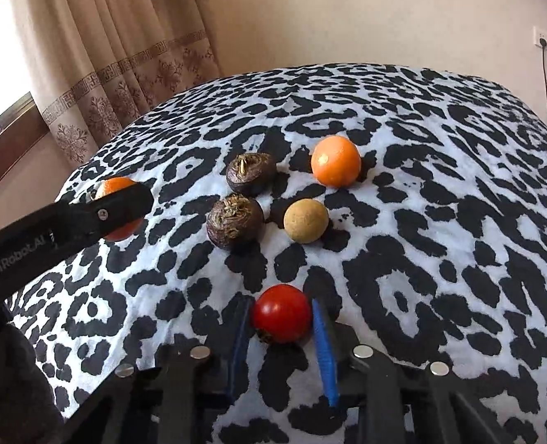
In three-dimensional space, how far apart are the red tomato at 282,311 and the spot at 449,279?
96 millimetres
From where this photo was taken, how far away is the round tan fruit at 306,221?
145 millimetres
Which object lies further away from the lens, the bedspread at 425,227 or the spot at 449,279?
the bedspread at 425,227
